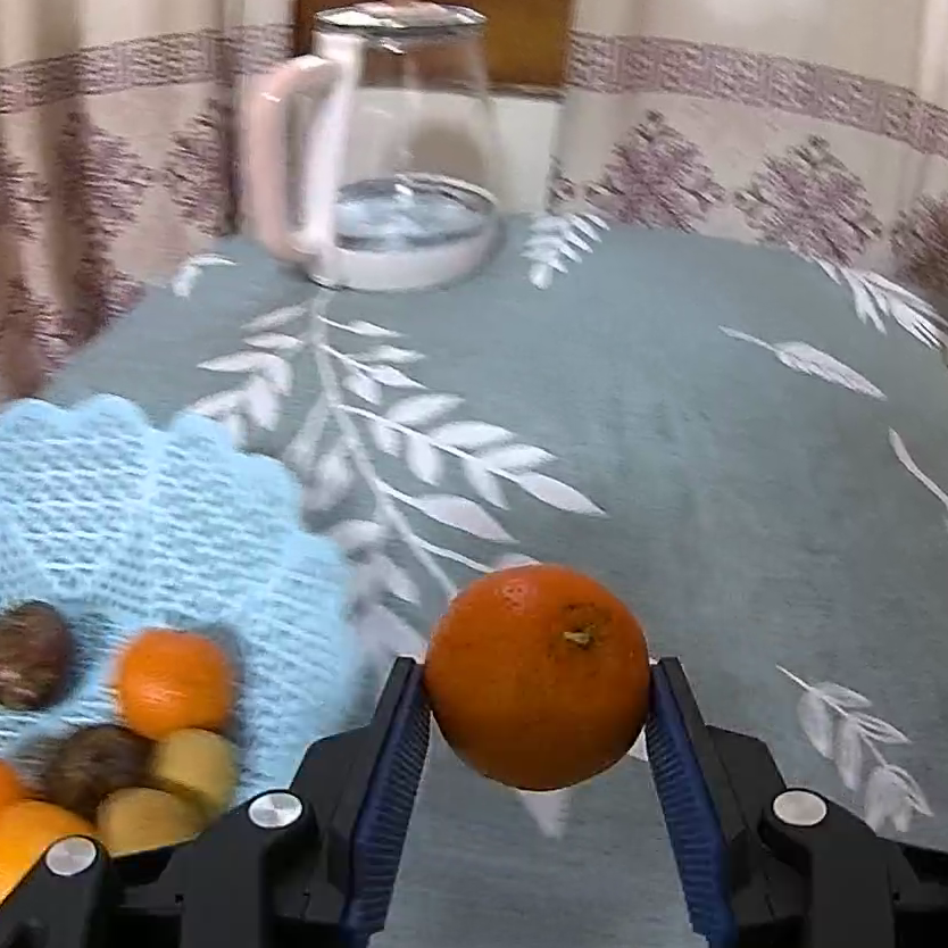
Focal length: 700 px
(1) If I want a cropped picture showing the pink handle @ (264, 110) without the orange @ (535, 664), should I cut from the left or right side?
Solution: right
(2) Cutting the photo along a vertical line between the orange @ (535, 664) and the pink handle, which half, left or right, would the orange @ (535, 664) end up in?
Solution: right
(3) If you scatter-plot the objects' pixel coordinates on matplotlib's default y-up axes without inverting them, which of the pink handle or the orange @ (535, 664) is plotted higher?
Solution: the orange
